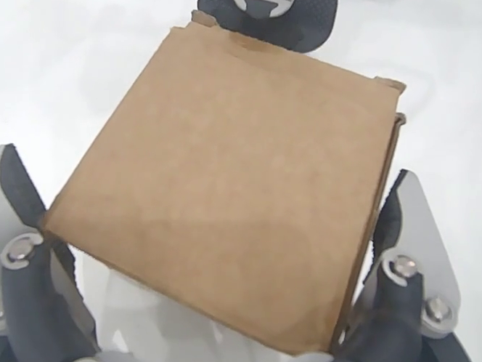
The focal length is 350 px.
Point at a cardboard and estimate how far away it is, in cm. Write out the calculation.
Location: (232, 184)
Opposite edges: (100, 133), (372, 228)
Size in pixels = √((372 - 100)² + (228 - 133)²) = 288 px
Physical size ≈ 8.2 cm
Distance = focal length × physical size / size in pixels = 350 × 8.2 / 288 = 10.0 cm
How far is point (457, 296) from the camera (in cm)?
8.0
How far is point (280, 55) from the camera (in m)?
0.12
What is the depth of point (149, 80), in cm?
11.4
